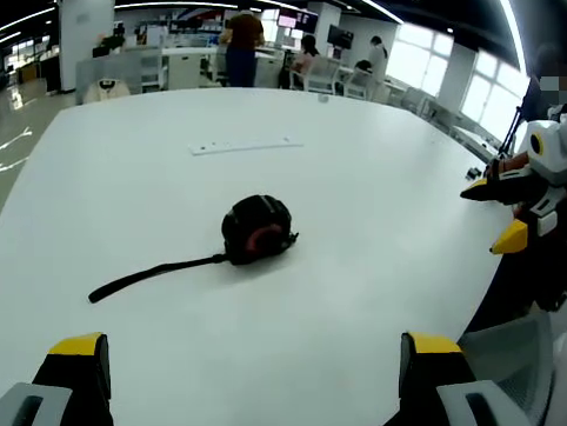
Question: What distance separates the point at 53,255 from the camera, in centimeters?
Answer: Roughly 23.6 centimeters from the viewpoint.

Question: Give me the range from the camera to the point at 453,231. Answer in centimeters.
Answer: About 50.0 centimeters from the camera.

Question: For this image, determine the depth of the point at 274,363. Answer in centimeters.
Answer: It's 22.7 centimeters away.

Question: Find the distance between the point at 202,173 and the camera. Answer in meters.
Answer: Depth: 0.454 meters.

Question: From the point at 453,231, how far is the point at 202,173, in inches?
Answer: Roughly 22.9 inches.

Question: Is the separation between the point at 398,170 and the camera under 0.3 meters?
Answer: no

